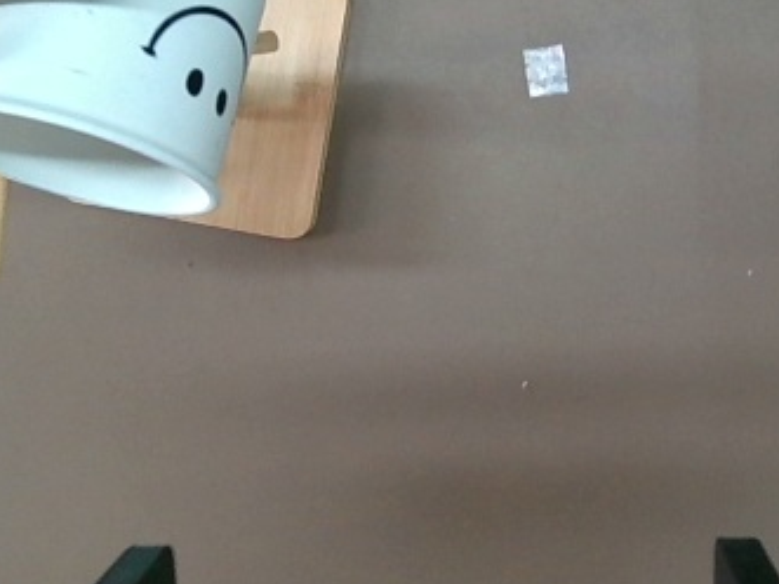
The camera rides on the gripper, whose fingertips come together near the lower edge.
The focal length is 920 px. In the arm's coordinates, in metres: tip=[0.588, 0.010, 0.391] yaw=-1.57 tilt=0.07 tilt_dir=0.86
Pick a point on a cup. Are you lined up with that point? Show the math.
Cup: pixel (92, 43)
Going straight down, the gripper lands at: (526, 291)
Offset right in the image ≈ -0.111 m
Offset up in the image ≈ 0.110 m
Image right, in the arm's axes = (cos(yaw), sin(yaw)) = (cos(-1.57), sin(-1.57)) = (0.001, -1.000)
Image up, in the arm's axes = (-sin(yaw), cos(yaw)) = (1.000, 0.001)
Move = offset right · image right + offset up · image up = -0.111 · (0.001, -1.000) + 0.110 · (1.000, 0.001) = (0.110, 0.111) m
Target = tip + move = (0.588, 0.010) + (0.110, 0.111) = (0.698, 0.121) m
Distance to move = √(0.110² + 0.111²) = 0.156 m
Lined up (within 0.02 m)? 0.156 ≥ 0.02, so no
